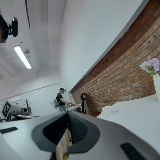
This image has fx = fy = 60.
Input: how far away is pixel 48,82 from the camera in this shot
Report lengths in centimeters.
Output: 276.1 cm
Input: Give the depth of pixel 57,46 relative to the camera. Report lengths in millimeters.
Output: 2073 mm
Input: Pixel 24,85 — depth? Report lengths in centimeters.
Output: 217.4 cm
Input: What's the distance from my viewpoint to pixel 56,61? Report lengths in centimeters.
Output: 278.7 cm
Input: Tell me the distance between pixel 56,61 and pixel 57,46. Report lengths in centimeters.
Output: 89.3 cm
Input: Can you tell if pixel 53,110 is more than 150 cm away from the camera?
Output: yes
